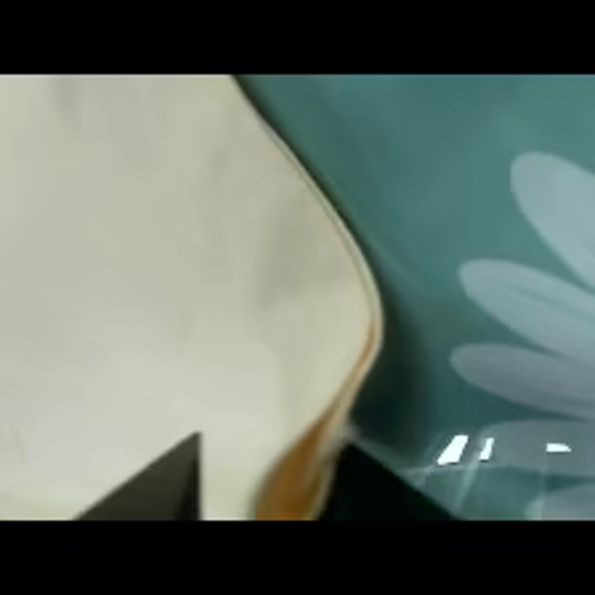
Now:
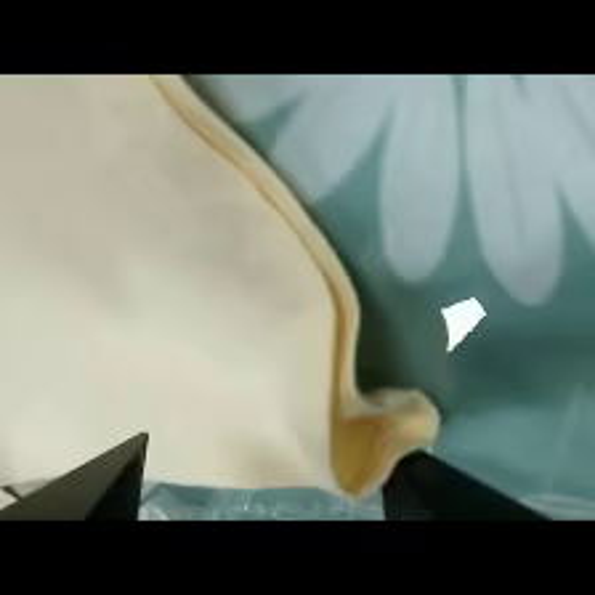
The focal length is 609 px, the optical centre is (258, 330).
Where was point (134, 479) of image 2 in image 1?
on the gripper
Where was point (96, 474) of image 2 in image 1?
on the gripper
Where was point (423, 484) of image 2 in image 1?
on the gripper
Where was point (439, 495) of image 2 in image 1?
on the gripper
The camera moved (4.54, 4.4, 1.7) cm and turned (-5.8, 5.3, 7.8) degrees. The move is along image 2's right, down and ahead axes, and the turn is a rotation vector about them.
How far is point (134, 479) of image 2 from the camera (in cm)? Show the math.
Match in image 1: it moves with the camera, so can't triangulate
Estimated depth ≈ 17.8 cm
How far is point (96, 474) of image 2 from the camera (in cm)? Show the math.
Match in image 1: it moves with the camera, so can't triangulate
Estimated depth ≈ 15.8 cm
